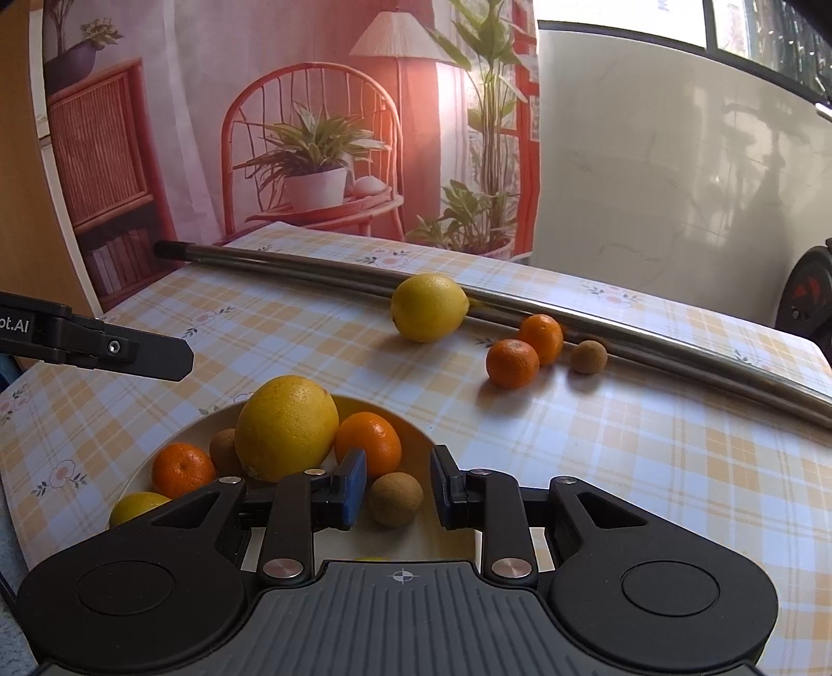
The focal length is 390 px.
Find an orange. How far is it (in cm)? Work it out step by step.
Position in the image: (371, 432)
Edge pixels: (338, 428), (400, 460)
Size in pixels = √((400 - 338)² + (460 - 428)²) = 70 px
Actual size ≈ 3.7 cm
Distance from the camera = focal length × actual size / size in pixels = 390 × 3.7 / 70 = 20.6 cm
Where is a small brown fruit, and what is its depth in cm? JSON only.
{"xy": [397, 496], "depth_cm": 18.1}
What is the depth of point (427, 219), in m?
0.96
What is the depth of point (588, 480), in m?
0.20
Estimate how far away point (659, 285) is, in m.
1.14
